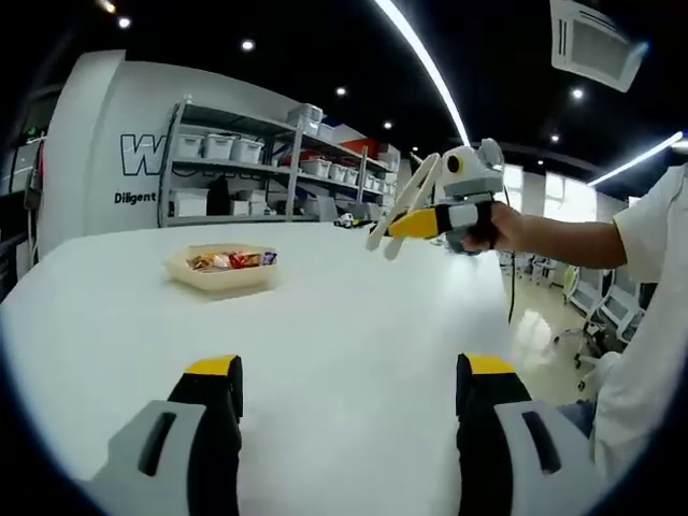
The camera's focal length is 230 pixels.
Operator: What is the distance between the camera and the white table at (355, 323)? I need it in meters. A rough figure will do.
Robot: The camera is 0.26 meters from the white table at (355, 323).
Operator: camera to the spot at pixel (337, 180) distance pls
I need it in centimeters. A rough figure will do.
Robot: Estimated at 316 centimeters.
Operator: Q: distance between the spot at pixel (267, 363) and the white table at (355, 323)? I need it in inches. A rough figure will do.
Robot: ~5 inches
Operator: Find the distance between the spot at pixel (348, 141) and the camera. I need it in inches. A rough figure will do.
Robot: About 155 inches.
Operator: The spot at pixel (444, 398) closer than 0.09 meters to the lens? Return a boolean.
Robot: false
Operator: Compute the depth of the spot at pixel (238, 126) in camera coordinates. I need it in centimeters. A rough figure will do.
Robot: About 217 centimeters from the camera.
